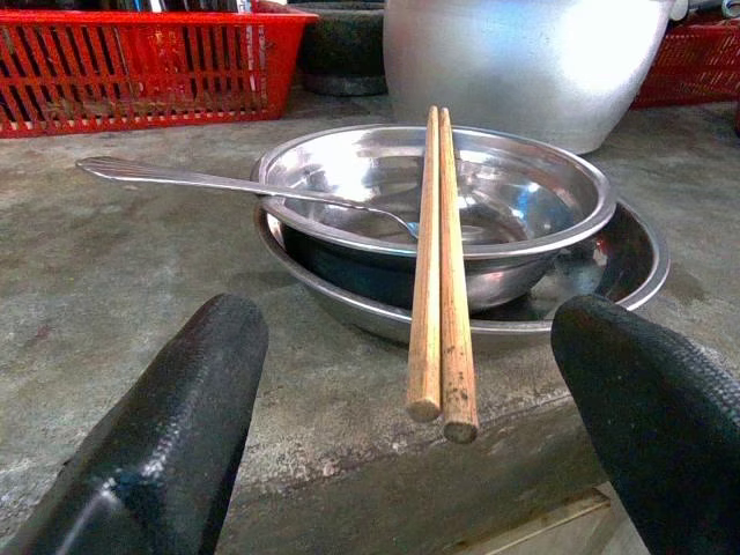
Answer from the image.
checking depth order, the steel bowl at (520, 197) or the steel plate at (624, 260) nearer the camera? steel plate
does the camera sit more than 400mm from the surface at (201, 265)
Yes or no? No
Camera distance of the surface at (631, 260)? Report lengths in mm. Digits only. 179
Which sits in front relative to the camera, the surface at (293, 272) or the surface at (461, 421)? surface at (461, 421)
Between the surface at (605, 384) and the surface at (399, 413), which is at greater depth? surface at (399, 413)
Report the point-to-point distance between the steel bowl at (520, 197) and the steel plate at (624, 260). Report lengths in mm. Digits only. 61
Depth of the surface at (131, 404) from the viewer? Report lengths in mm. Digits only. 62
